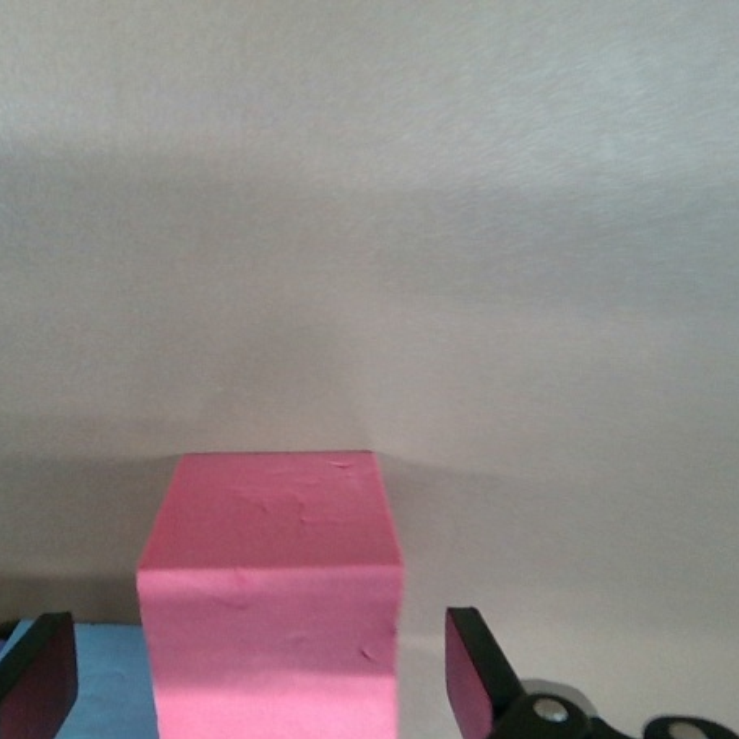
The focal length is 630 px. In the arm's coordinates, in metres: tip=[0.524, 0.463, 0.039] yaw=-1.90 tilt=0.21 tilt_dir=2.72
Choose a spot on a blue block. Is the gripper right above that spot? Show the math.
Blue block: at (96, 700)
Going straight down, the gripper lands at: (261, 621)
Gap right in the picture: about -0.050 m
Gap up in the picture: about -0.034 m
Picture right, in the arm's axes = (cos(yaw), sin(yaw)) = (cos(-1.90), sin(-1.90)) = (-0.323, -0.946)
Picture up, in the arm's axes = (-sin(yaw), cos(yaw)) = (0.946, -0.323)
Move = gap right * picture right + gap up * picture up = -0.050 * (-0.323, -0.946) + (-0.034) * (0.946, -0.323) = (-0.016, 0.058) m
Target = tip + move = (0.524, 0.463) + (-0.016, 0.058) = (0.508, 0.521) m
Length of the move = sqrt((-0.016)^2 + 0.058^2) = 0.060 m
Lined up (within 0.02 m)? 0.060 >= 0.02, so no
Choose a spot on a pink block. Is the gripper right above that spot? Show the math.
Pink block: at (268, 626)
Going straight down, the gripper lands at: (261, 621)
Gap right in the picture: about 0.004 m
Gap up in the picture: about 0.017 m
Picture right, in the arm's axes = (cos(yaw), sin(yaw)) = (cos(-1.90), sin(-1.90)) = (-0.323, -0.946)
Picture up, in the arm's axes = (-sin(yaw), cos(yaw)) = (0.946, -0.323)
Move = gap right * picture right + gap up * picture up = 0.004 * (-0.323, -0.946) + 0.017 * (0.946, -0.323) = (0.015, -0.009) m
Target = tip + move = (0.524, 0.463) + (0.015, -0.009) = (0.539, 0.454) m
Length of the move = sqrt(0.015^2 + (-0.009)^2) = 0.017 m
Lined up (within 0.02 m)? 0.017 < 0.02, so yes
